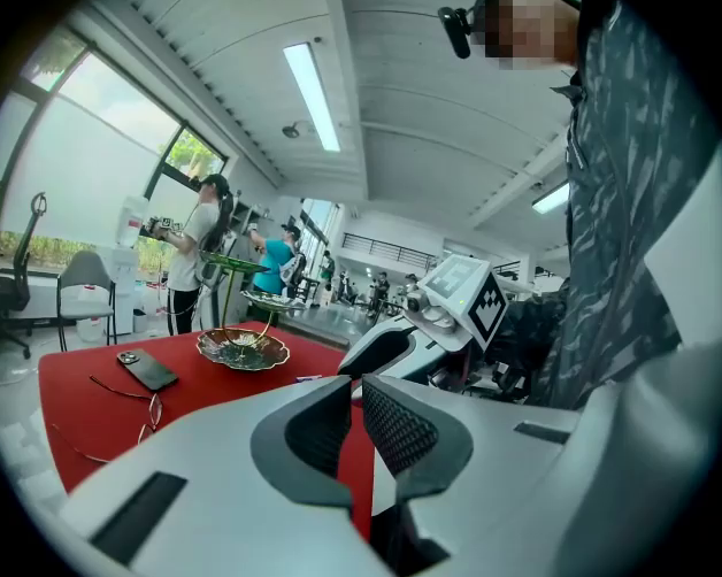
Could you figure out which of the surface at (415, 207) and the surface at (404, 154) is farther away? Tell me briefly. The surface at (415, 207) is the farther one.
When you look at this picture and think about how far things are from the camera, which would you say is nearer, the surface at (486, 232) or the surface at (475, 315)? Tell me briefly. The surface at (475, 315) is nearer the lens.
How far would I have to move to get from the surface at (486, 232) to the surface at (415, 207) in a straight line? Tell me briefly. Roughly 1.50 metres in a straight line.
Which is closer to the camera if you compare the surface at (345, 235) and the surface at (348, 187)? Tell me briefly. the surface at (348, 187)
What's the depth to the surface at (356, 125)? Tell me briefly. It's roughly 1.45 metres from the lens.
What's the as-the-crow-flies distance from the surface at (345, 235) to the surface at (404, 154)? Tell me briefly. Close to 3.26 metres.
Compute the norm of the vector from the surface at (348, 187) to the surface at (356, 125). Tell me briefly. approx 1.55 metres
